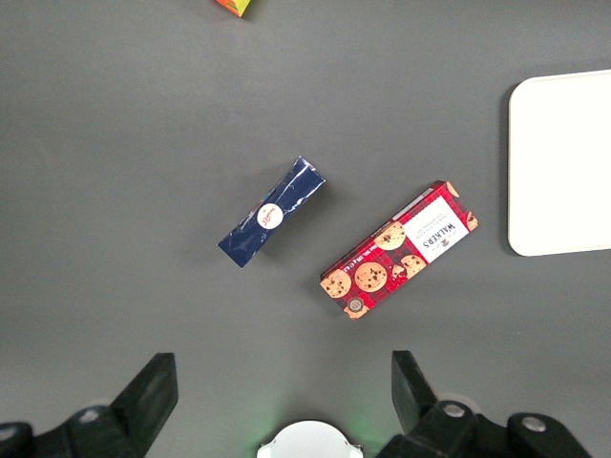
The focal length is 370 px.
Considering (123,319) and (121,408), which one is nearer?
(121,408)

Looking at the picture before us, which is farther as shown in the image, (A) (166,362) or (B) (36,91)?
(B) (36,91)

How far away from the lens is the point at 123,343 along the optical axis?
2.039ft

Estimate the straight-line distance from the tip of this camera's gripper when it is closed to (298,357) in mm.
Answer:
497

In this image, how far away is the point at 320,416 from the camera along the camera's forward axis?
657mm

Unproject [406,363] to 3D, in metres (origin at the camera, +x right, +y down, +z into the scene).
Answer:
(0.035, 0.047, 0.134)

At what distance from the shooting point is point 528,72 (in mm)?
512

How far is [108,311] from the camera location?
0.608m

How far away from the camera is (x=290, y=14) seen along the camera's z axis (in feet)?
1.631

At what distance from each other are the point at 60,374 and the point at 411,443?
0.737 meters

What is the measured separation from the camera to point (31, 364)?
2.060ft

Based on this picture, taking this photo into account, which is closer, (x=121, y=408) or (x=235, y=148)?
(x=121, y=408)

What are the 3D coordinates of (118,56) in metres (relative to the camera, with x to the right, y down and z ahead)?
(-0.262, -0.245, 0.508)

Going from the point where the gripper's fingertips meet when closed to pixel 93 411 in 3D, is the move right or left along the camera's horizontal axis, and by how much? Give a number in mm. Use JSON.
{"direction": "left", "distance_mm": 49}

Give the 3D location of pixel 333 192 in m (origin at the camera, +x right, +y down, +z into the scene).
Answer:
(0.038, -0.063, 0.559)

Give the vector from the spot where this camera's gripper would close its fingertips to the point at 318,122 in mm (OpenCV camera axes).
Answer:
(27, -213, 369)

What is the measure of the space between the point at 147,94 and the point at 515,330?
684mm

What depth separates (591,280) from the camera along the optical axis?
23.48 inches

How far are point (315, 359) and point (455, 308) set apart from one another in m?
0.250

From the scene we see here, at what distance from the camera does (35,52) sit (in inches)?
19.87

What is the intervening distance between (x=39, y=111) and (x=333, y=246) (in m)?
0.469

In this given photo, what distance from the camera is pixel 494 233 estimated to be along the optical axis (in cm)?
57.5

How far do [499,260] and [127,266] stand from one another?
594 millimetres

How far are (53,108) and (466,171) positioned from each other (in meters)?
0.603

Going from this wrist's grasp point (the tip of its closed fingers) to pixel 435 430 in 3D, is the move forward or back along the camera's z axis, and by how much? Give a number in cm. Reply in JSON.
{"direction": "back", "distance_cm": 6.9}
